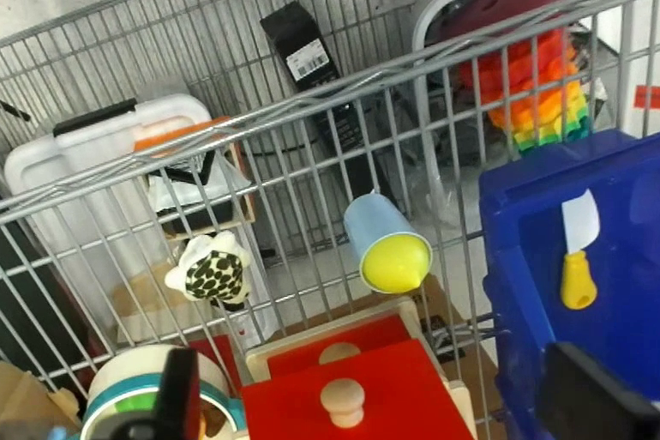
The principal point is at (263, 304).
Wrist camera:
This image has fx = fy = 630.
What would the coordinates of the yellow-topped cup be in the camera's reference frame (x right, y down, z forward), in centimetres?
Answer: [8.6, -3.5, 40.6]
